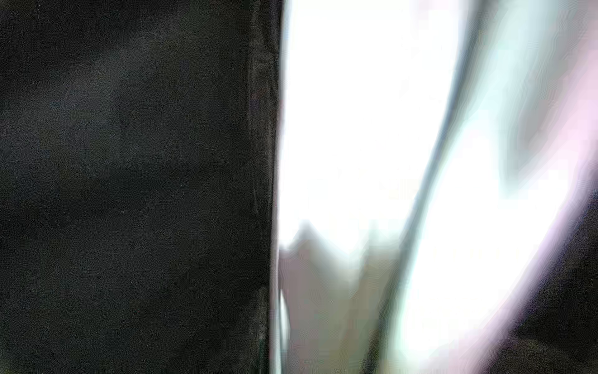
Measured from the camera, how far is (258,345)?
68 mm
